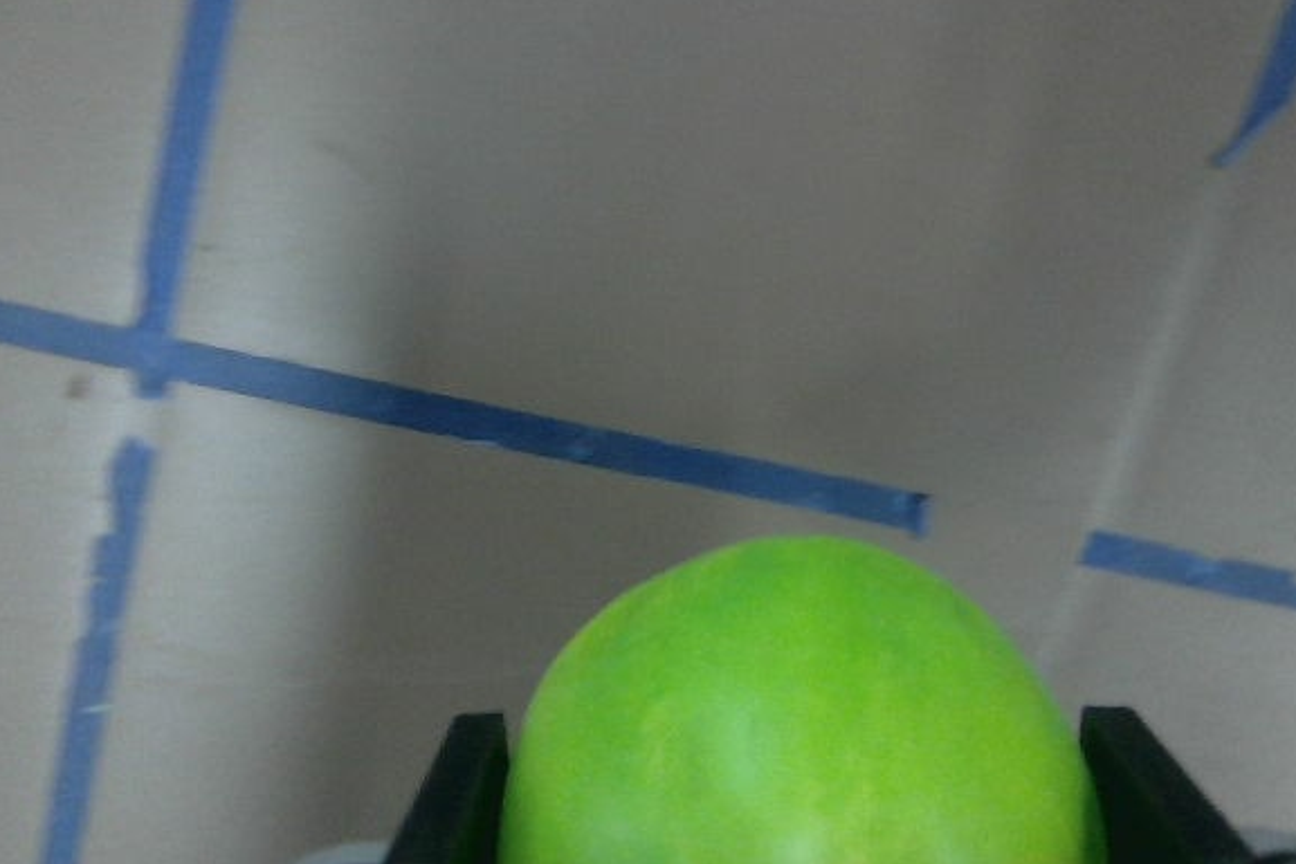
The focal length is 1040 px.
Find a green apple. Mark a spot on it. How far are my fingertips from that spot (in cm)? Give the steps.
Where the fingertips would meet: pixel (787, 740), depth ≈ 16.0 cm
Green apple: pixel (793, 721), depth ≈ 14.1 cm
Ahead = object depth - fingertip depth = 14.1 - 16.0 = -1.9 cm
Right of the fingertips ≈ -0.1 cm
Down from the fingertips ≈ -0.9 cm
Straight-line distance = √(ahead² + right² + down²) = √((-1.9)² + (-0.1)² + (-0.9)²) = 2.1 cm
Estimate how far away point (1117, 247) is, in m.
0.253
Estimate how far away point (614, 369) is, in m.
0.252
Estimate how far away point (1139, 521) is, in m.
0.268
